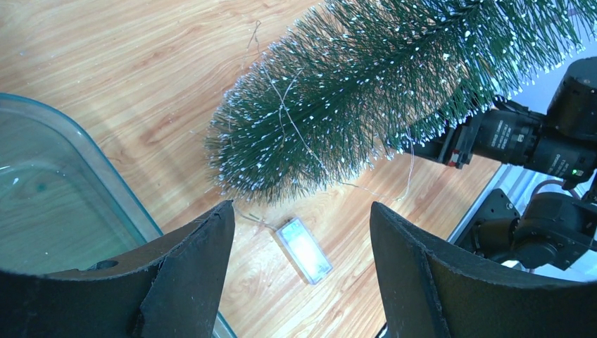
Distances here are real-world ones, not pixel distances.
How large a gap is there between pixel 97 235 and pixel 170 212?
6.9cm

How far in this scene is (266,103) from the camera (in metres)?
0.20

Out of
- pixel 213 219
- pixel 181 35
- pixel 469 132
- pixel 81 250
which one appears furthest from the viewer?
pixel 181 35

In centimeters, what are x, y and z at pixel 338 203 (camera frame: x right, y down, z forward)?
(4.7, 4.2, 40.9)

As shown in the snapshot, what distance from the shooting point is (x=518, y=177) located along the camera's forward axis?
564 mm

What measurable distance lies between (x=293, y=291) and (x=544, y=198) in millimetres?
338

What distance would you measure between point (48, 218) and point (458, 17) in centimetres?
36.8

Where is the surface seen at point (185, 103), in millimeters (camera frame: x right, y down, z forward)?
(-141, -82, 362)

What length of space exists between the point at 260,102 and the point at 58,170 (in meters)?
0.24

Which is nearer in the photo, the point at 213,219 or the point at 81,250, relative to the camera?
the point at 213,219

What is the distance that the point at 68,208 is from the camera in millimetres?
294

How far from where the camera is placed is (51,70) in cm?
31.7

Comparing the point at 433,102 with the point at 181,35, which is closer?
the point at 433,102

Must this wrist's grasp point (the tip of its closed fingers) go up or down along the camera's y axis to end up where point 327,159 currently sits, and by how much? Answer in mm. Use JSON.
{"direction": "up", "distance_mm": 25}

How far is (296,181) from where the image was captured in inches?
9.20

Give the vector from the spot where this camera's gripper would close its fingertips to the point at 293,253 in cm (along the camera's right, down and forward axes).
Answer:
(-1.0, 7.9, 20.8)

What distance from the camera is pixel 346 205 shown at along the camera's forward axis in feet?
1.35

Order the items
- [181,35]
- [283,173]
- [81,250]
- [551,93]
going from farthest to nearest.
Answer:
[551,93] > [181,35] > [81,250] > [283,173]

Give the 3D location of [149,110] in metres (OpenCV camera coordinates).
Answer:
(-0.176, -0.069, 0.345)

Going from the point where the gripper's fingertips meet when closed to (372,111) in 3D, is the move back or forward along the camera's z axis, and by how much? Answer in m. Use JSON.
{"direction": "forward", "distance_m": 0.024}

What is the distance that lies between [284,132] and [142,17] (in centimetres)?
29.9

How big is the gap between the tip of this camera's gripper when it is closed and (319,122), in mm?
58

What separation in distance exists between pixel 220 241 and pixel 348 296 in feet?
1.00

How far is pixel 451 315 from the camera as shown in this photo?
6.9 cm

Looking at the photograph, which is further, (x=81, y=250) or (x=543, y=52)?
(x=81, y=250)

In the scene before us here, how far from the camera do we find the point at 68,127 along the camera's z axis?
24.0 cm

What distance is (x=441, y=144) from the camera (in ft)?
1.17
